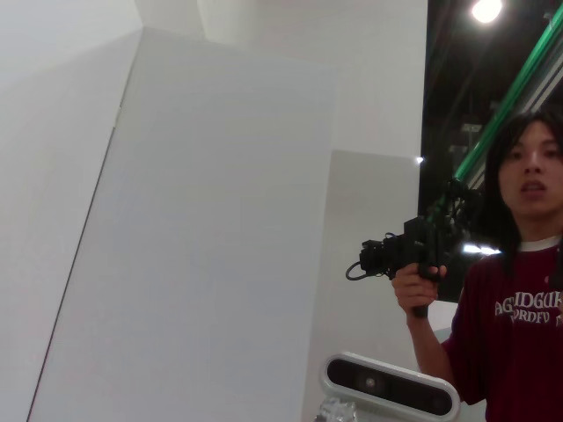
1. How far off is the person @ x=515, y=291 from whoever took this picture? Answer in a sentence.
The z-distance from the camera to the person @ x=515, y=291 is 114.5 cm.
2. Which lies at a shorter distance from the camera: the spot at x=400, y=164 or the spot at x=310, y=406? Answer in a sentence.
Comparing the spot at x=400, y=164 with the spot at x=310, y=406, the nearer to the camera is the spot at x=310, y=406.
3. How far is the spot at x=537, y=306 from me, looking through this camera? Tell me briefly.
The spot at x=537, y=306 is at a depth of 110.0 cm.
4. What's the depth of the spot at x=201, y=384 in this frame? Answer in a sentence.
The distance from the camera to the spot at x=201, y=384 is 82.3 cm.
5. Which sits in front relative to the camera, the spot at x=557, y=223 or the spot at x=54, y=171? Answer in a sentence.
For the spot at x=557, y=223 versus the spot at x=54, y=171, closer to the camera is the spot at x=54, y=171.
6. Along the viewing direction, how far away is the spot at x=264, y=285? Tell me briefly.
The spot at x=264, y=285 sits 88.3 cm from the camera.
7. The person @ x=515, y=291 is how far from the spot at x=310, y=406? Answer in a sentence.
The segment joining the spot at x=310, y=406 and the person @ x=515, y=291 has a length of 89.5 cm.
